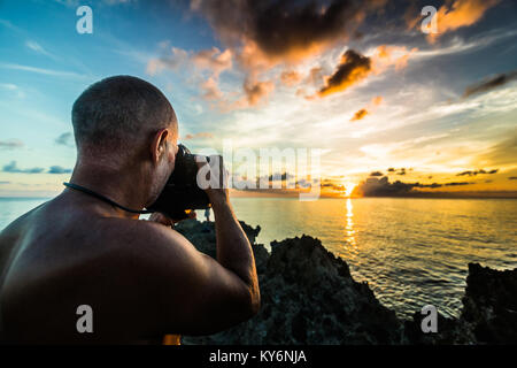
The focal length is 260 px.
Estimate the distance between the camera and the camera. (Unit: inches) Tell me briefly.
Around 17.5 inches.

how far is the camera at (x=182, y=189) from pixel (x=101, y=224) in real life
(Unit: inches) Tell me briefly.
About 6.7 inches.

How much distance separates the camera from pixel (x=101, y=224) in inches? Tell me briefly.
I'd say 11.1 inches.

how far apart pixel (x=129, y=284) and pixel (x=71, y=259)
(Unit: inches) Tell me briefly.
Around 2.4 inches.

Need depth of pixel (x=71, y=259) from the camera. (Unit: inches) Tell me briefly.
Roughly 10.2 inches from the viewpoint.

